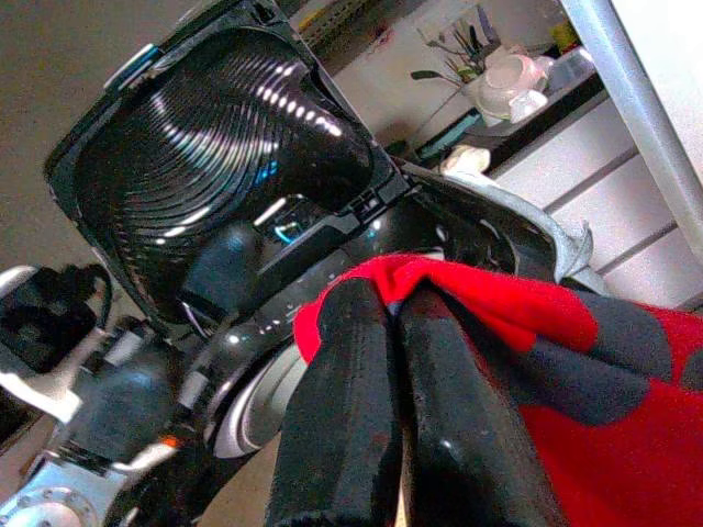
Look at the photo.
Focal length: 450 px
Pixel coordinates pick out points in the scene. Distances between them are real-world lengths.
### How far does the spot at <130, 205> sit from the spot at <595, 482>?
~76 centimetres

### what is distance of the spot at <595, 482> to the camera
~9 centimetres

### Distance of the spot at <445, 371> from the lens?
~6 centimetres

